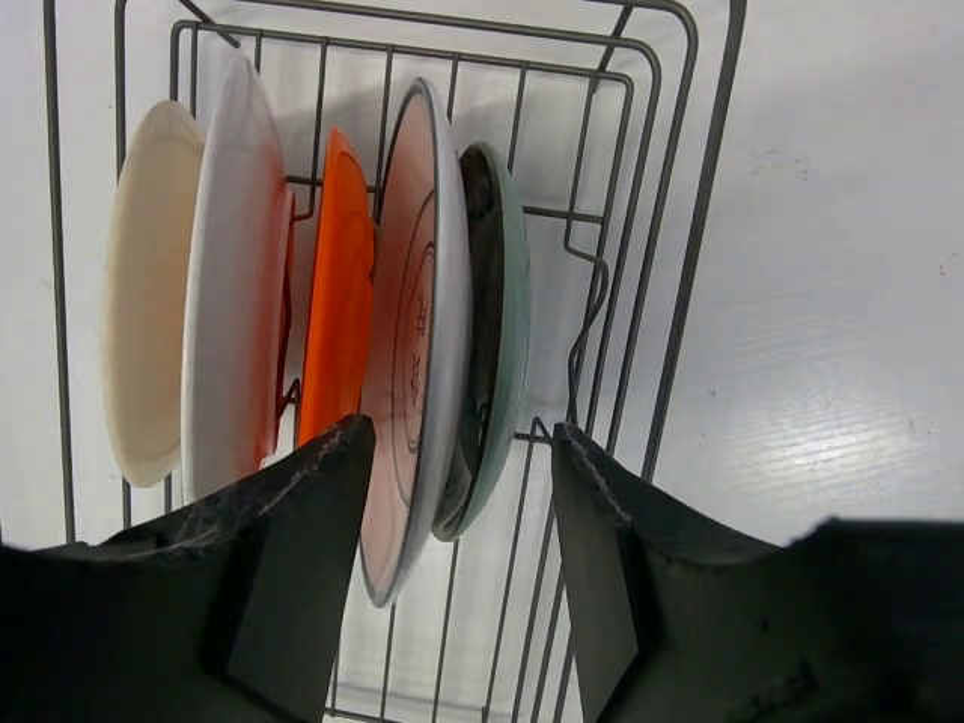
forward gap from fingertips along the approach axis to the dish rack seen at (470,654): 0.8 centimeters
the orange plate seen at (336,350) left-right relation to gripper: left
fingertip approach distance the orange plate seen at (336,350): 3.9 centimeters
